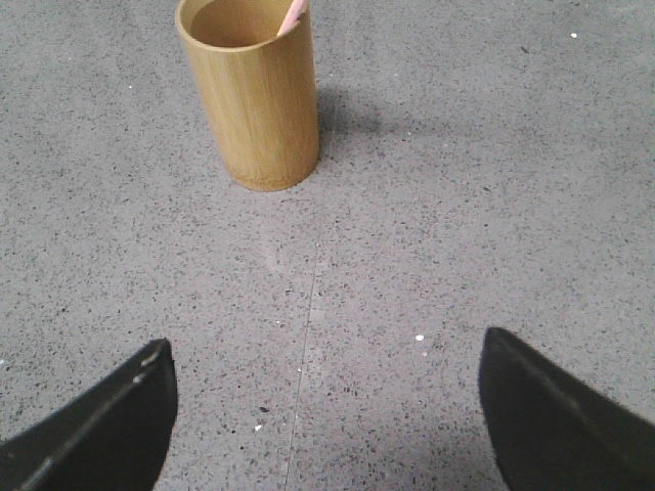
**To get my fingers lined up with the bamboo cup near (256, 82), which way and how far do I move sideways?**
4.2 centimeters left.

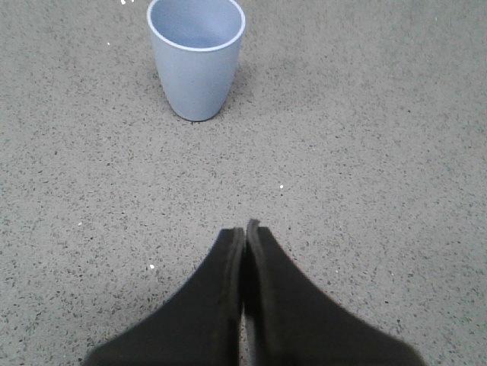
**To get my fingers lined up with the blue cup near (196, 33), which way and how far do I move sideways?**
4.1 centimeters left.

